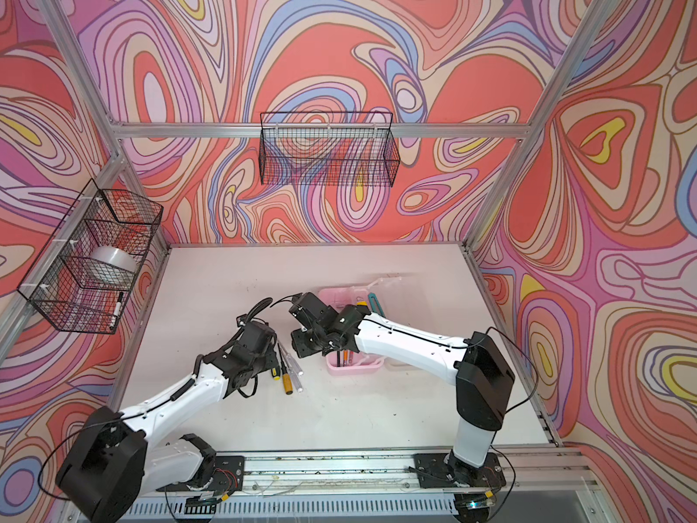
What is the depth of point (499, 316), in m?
1.088
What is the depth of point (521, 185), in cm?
100.3
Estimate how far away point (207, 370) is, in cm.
57.8
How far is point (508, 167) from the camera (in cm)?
101.6
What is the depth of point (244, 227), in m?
1.220
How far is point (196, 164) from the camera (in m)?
1.025
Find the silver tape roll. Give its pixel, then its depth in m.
(113, 260), 0.745 m
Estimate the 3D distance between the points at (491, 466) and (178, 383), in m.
0.737
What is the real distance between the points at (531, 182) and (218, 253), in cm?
108.8
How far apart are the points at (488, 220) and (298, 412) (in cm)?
95.2
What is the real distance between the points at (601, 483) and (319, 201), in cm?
105.2
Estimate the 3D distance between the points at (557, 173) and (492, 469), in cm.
76.4
